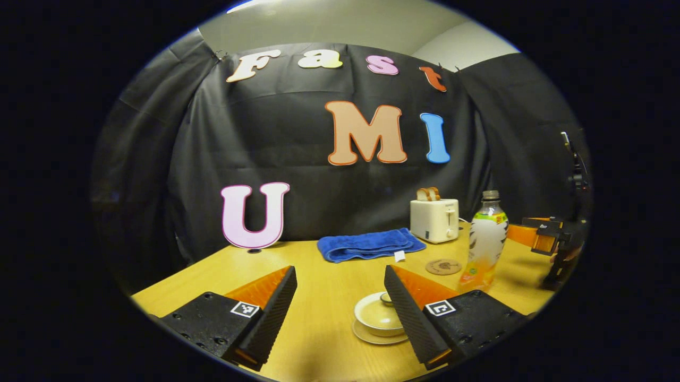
How far away from the viewer does the spot at (x=350, y=279) sit? Report lengths in centimeters.
Answer:
34.2 cm
Report the point-to-point distance between the spot at (x=392, y=102) and the spot at (x=347, y=320). Report lengths in centimeters.
Answer:
94.6 cm
Which is closer: the spot at (x=442, y=214), the spot at (x=392, y=102)?
Answer:
the spot at (x=442, y=214)
